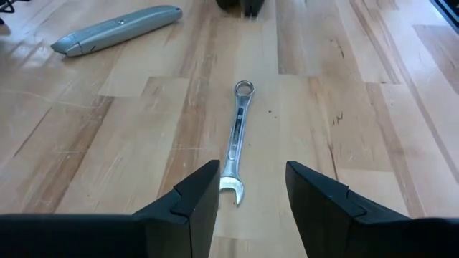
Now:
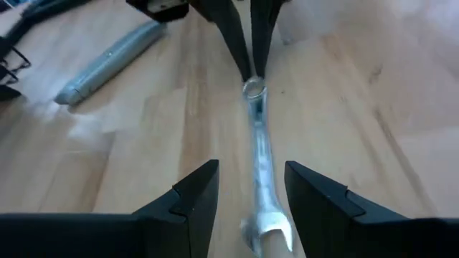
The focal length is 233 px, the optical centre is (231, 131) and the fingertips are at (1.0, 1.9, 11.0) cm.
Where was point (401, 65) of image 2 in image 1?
[356, 118]
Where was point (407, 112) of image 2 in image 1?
[351, 151]
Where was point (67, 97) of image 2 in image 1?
[66, 47]
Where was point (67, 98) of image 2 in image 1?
[66, 49]
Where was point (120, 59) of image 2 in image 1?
[132, 30]
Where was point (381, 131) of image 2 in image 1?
[331, 159]
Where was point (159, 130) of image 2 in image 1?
[158, 109]
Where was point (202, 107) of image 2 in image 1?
[201, 101]
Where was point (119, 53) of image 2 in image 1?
[132, 24]
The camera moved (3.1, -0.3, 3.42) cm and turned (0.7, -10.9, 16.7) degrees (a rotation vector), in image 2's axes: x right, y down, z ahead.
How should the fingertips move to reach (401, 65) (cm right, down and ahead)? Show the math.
Same point in image 1: (356, 118)
Lens distortion: small
Without the rotation = (356, 118) rotated by (-0.7, 10.9, -16.7) degrees = (409, 72)
Disparity in x = 409 - 401 = 8 px, too small to triangulate
Depth by eye: about 15.5 cm
Right of the camera: about 11.5 cm
Down from the camera: about -4.4 cm
Offset = (right, down, depth) - fingertips = (11.5, -4.4, 15.5) - (1.0, 1.9, 11.0) = (10.5, -6.3, 4.5) cm
If I closed now, would that point be between the fingertips? no
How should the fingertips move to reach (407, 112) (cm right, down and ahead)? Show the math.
Same point in image 1: (351, 151)
Lens distortion: small
Without the rotation = (351, 151) rotated by (-0.7, 10.9, -16.7) degrees = (415, 110)
Disparity in x = 415 - 407 = 8 px, too small to triangulate
Depth by eye: about 13.6 cm
Right of the camera = (x - centre x) * depth / focal length = (407 - 231) * 13.6 / 233 = 10.3 cm
Down from the camera = (y - centre y) * depth / focal length = (112 - 131) * 13.6 / 233 = -1.1 cm
Offset = (right, down, depth) - fingertips = (10.3, -1.1, 13.6) - (1.0, 1.9, 11.0) = (9.3, -3.0, 2.6) cm
If I closed now, would that point be between the fingertips? no
